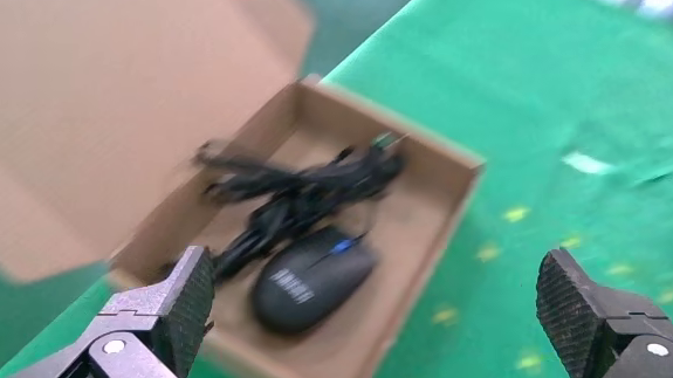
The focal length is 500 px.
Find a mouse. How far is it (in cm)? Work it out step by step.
Location: (314, 274)
Edge pixels: (262, 325), (351, 237)
Size in pixels = sqrt((351 - 262)^2 + (325 - 237)^2) = 125 px
True size ≈ 8.9 cm
Distance from the camera = focal length * true size / size in pixels = 500 * 8.9 / 125 = 35.6 cm
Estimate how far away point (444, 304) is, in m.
0.38
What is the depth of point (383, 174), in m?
0.39
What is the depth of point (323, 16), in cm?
158.7
